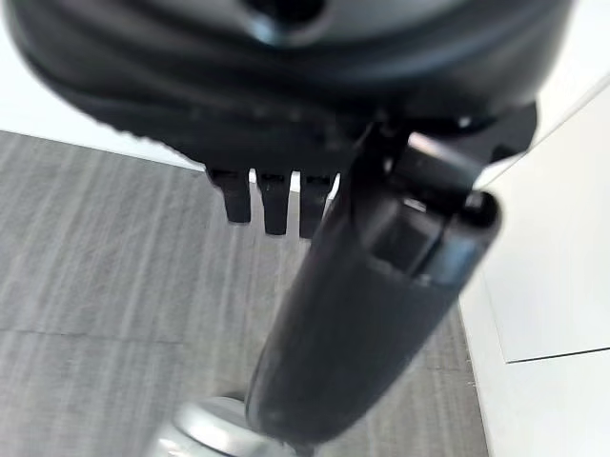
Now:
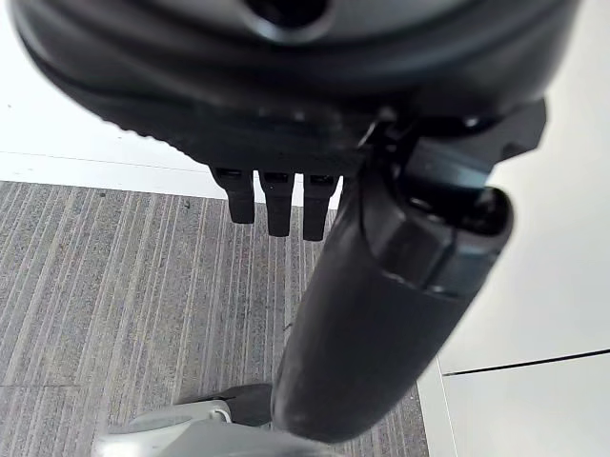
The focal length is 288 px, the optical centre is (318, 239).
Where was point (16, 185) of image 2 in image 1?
[118, 152]
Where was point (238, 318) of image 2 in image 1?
hidden
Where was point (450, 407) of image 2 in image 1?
[518, 390]
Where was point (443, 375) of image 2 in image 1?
[511, 362]
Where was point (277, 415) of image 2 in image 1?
on the gripper
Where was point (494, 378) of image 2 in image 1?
[577, 361]
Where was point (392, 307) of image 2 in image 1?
on the gripper
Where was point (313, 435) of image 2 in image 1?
on the gripper
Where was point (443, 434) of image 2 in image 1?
[508, 414]
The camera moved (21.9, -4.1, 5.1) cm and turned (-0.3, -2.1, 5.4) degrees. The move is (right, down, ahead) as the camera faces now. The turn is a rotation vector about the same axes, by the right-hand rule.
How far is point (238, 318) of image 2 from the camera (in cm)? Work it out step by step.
Same point in image 1: hidden, so can't triangulate
Estimated depth ~ 62.6 cm
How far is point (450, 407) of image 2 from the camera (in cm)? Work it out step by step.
Same point in image 1: (518, 390)
Lens distortion: small
Without the rotation = (518, 390) rotated by (0.3, 2.1, -5.4) degrees = (547, 372)
Disparity in x = 547 - 450 = 97 px
Pixels from centre = 547 - 318 = 229 px
Depth = (focal length * move right - pixels from centre * move ahead) / disparity = (288 * 21.9 - 229 * 5.1) / 97 = (6307.2 - 1167.9) / 97 = 5139.3 / 97 = 53.0 cm
